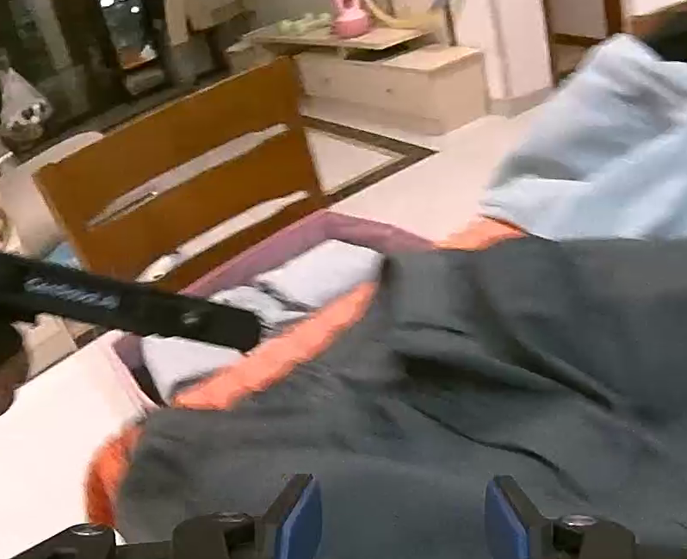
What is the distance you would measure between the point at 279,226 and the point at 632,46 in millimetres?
648

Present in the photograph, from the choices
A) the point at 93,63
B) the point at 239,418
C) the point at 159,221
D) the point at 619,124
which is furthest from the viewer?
the point at 93,63

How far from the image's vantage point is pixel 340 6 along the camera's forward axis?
3326mm

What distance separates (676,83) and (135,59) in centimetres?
529.0

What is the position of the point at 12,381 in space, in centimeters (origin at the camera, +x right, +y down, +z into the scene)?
(-14.6, 4.1, 25.3)

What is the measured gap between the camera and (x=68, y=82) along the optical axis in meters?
4.719

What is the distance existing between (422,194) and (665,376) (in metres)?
2.085

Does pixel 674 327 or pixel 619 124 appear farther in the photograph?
pixel 619 124

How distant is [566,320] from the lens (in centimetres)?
38.1

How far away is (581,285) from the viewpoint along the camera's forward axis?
1.329ft

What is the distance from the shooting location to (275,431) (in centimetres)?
41.5

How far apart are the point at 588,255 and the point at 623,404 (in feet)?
0.388

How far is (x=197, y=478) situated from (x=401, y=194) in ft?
7.003

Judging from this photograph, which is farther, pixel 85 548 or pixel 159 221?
pixel 159 221

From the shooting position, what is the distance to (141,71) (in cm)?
516.3

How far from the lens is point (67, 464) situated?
1.691 meters

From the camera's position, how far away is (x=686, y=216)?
17.93 inches

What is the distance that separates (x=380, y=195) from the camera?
2492 millimetres

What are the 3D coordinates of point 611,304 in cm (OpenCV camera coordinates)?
(17.4, 1.4, 39.2)

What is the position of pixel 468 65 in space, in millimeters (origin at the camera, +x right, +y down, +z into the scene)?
(585, -1044, 2956)

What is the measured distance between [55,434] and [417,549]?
1.820 metres

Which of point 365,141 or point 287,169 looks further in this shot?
point 365,141

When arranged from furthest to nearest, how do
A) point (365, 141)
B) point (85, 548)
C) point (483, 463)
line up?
point (365, 141)
point (483, 463)
point (85, 548)
